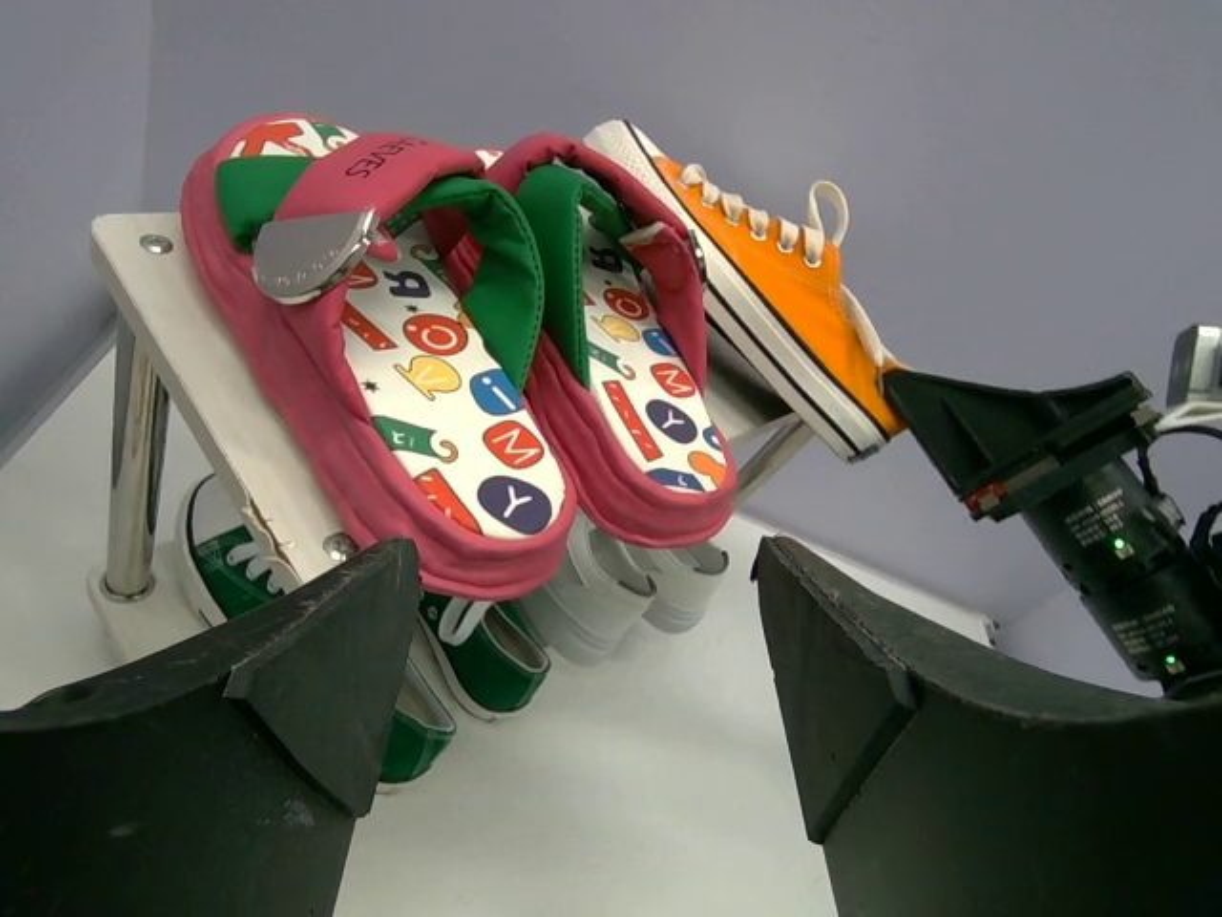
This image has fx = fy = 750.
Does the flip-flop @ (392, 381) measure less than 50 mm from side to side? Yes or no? No
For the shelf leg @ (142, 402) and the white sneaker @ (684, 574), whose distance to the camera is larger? The white sneaker
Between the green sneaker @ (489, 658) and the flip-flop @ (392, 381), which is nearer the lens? The flip-flop
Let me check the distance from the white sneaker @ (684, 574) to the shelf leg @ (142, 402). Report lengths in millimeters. Approx. 409 mm
